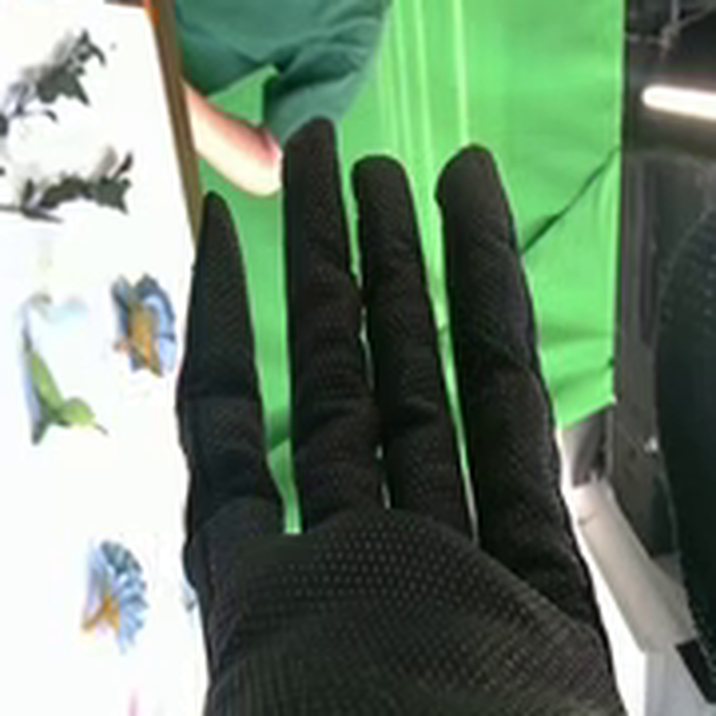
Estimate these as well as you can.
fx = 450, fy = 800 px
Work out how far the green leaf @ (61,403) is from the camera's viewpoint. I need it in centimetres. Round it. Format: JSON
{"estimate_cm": 21}
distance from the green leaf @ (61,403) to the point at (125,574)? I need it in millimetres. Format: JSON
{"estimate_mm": 61}
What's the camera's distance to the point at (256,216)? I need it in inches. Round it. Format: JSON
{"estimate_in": 52}
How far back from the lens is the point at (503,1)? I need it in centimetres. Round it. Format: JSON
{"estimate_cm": 123}
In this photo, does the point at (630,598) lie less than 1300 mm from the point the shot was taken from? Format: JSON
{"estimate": false}
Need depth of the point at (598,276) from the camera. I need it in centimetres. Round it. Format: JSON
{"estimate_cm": 142}
